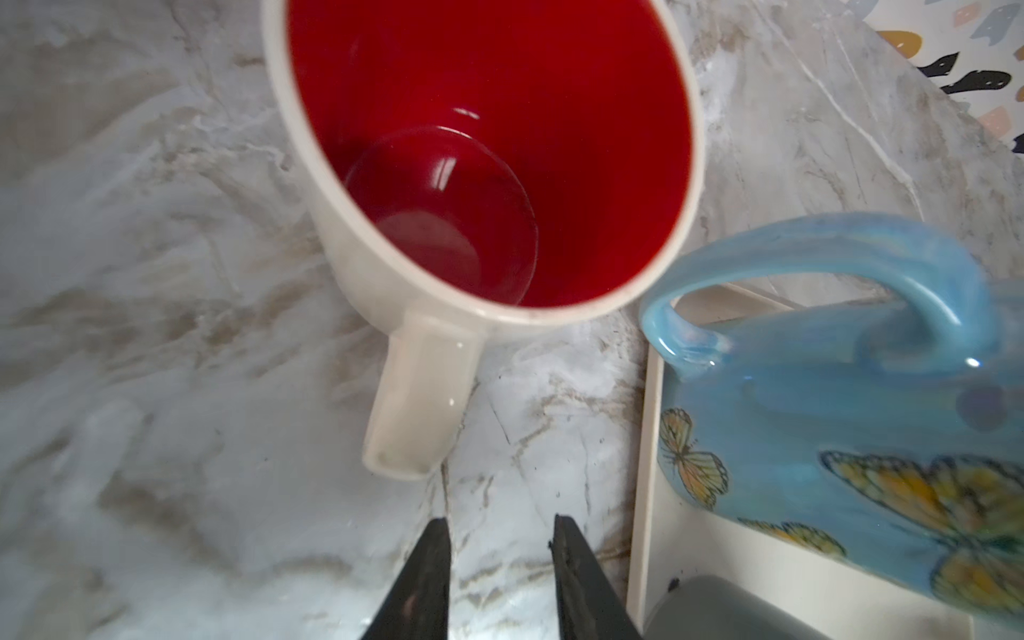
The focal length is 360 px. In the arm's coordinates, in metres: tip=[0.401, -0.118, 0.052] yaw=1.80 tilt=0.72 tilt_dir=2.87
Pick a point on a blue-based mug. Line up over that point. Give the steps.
Blue-based mug: at (840, 430)
Spot straight below the gripper: (464, 496)
Error right in the picture ≈ 0.082 m
Error up in the picture ≈ 0.026 m
Picture right, in the arm's axes = (cos(yaw), sin(yaw)) = (cos(1.80), sin(1.80)) = (-0.227, 0.974)
Picture up, in the arm's axes = (-sin(yaw), cos(yaw)) = (-0.974, -0.227)
Move = error right × picture right + error up × picture up = 0.082 × (-0.227, 0.974) + 0.026 × (-0.974, -0.227) = (-0.044, 0.074) m
New position = tip + move = (0.401, -0.118) + (-0.044, 0.074) = (0.357, -0.044) m
Distance to move = √((-0.044)² + 0.074²) = 0.086 m
Already lined up (within 0.02 m)? 0.086 ≥ 0.02, so no
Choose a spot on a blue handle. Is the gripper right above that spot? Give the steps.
Blue handle: at (883, 247)
Spot straight below the gripper: (464, 496)
Error right in the picture ≈ 0.066 m
Error up in the picture ≈ 0.065 m
Picture right, in the arm's axes = (cos(yaw), sin(yaw)) = (cos(1.80), sin(1.80)) = (-0.227, 0.974)
Picture up, in the arm's axes = (-sin(yaw), cos(yaw)) = (-0.974, -0.227)
Move = error right × picture right + error up × picture up = 0.066 × (-0.227, 0.974) + 0.065 × (-0.974, -0.227) = (-0.078, 0.050) m
New position = tip + move = (0.401, -0.118) + (-0.078, 0.050) = (0.323, -0.068) m
Distance to move = √((-0.078)² + 0.050²) = 0.093 m
Lined up (within 0.02 m)? 0.093 ≥ 0.02, so no
